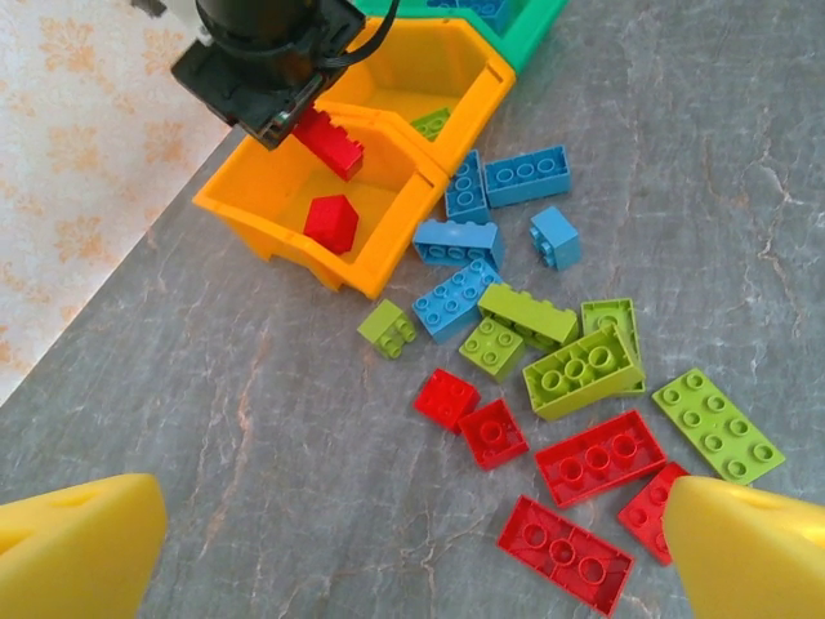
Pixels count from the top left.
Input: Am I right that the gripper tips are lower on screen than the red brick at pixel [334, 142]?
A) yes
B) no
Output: A) yes
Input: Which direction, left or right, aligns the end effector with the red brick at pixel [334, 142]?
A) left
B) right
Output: A) left
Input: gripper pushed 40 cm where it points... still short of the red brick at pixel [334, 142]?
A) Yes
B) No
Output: B) No
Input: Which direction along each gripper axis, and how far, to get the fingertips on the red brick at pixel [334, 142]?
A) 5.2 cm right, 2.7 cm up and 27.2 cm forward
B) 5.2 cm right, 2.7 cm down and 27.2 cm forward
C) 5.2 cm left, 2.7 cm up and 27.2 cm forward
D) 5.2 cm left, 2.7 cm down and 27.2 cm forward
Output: C) 5.2 cm left, 2.7 cm up and 27.2 cm forward
